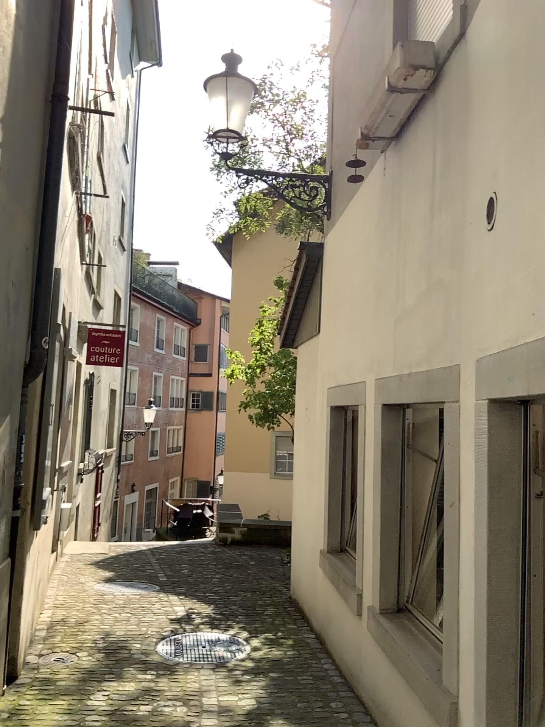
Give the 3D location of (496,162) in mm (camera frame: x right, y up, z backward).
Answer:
(747, 668, -2029)

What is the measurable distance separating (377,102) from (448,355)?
4.81 feet

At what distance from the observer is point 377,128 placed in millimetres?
3273

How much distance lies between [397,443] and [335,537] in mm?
1655

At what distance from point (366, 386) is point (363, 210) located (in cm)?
125

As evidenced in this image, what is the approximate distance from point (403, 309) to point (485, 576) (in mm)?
1559

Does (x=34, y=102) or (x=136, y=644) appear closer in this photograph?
(x=34, y=102)

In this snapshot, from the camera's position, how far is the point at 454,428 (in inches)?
97.0

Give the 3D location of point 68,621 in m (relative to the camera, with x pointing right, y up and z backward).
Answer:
(-1.67, -2.12, -4.93)

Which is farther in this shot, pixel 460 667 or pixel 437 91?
pixel 437 91

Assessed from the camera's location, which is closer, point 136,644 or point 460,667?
point 460,667

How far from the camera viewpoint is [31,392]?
3.74 meters

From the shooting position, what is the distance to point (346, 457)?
4887mm

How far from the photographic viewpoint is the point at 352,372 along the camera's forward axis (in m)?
4.20

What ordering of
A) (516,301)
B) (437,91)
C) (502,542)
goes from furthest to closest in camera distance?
(437,91), (502,542), (516,301)

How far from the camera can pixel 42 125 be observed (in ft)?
11.5

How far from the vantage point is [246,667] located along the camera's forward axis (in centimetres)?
414

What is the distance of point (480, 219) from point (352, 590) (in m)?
2.73

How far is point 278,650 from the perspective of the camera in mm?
4523

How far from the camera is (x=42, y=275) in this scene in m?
3.64

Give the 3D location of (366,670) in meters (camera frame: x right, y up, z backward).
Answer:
(0.53, -1.76, -3.46)

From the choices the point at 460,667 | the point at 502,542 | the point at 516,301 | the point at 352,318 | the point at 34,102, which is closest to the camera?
the point at 516,301

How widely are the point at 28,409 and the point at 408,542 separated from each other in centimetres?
243
